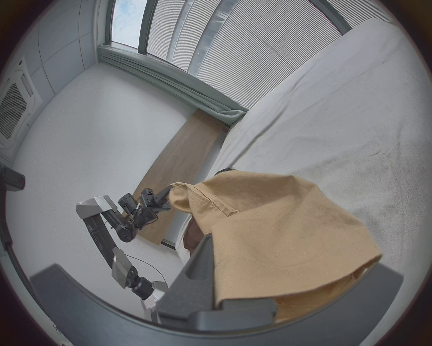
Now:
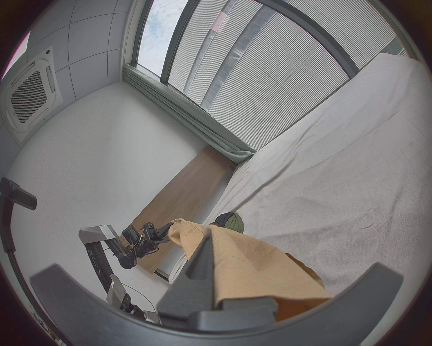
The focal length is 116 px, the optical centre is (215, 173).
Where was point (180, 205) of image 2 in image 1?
[176, 172]
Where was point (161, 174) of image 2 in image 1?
[153, 144]
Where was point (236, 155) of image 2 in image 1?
[228, 116]
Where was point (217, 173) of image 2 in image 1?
[209, 136]
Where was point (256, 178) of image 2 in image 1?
[250, 132]
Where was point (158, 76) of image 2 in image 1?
[136, 47]
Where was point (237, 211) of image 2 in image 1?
[233, 166]
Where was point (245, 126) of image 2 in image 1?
[235, 84]
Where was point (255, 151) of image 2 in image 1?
[247, 109]
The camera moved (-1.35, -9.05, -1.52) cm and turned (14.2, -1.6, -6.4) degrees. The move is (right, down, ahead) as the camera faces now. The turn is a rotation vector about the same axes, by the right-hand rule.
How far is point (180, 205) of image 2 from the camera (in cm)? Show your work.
Match in image 1: (176, 172)
Lens distortion: small
Corrected for the turn = (176, 172) rotated by (-14.2, 1.6, 6.4) degrees = (177, 197)
Parallax in y = 197 - 205 = -8 px, too small to triangulate
Depth ~ 102.9 cm
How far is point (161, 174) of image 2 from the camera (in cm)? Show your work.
Match in image 1: (153, 144)
Lens distortion: too large to triangulate
Depth ~ 112.9 cm
